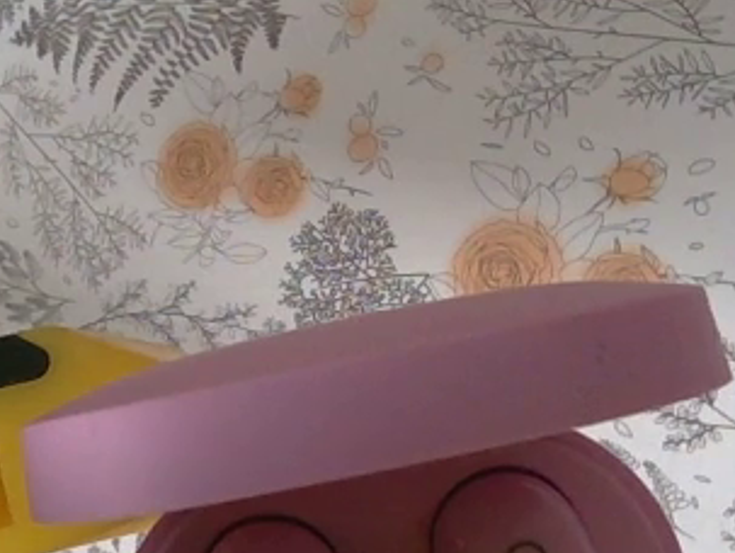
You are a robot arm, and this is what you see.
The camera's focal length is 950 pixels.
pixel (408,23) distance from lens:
0.39 m.
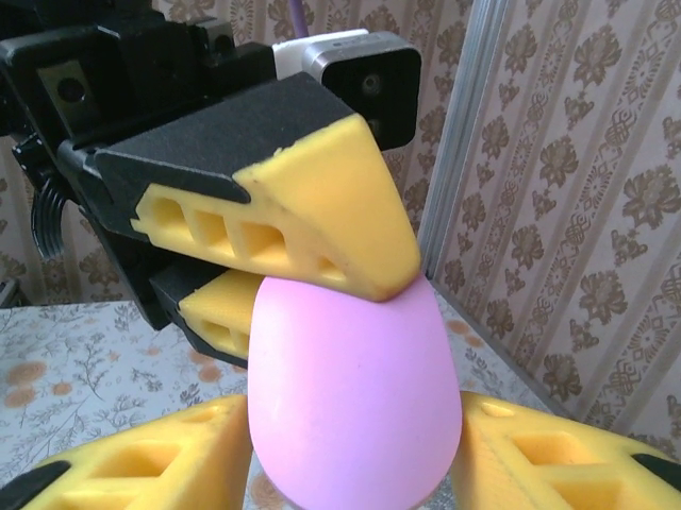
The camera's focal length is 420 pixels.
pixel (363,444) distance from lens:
0.07 m.
